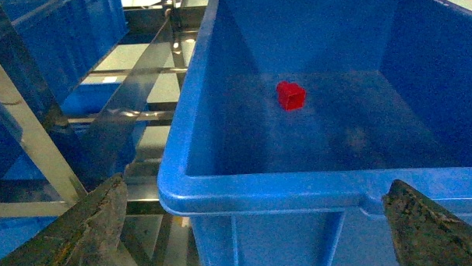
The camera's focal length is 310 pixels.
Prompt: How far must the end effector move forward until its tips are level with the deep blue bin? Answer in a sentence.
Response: Looking down the gripper's axis, the fingertips are behind the deep blue bin by 4.8 cm.

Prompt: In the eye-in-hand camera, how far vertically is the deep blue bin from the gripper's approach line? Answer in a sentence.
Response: In the end effector frame, the vertical misalignment between the approach axis and the deep blue bin is 4.6 cm down.

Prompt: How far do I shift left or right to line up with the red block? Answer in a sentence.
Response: The lateral move that lines the hand up with the red block is 8.9 cm to the right.

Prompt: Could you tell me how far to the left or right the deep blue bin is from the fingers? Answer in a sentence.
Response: For the fingers to line up with the deep blue bin, the hand should shift 0.9 cm to the right.

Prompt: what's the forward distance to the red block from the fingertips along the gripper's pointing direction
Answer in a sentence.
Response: The red block lies ahead of the gripper tips, along the gripper axis, by 39.3 cm.

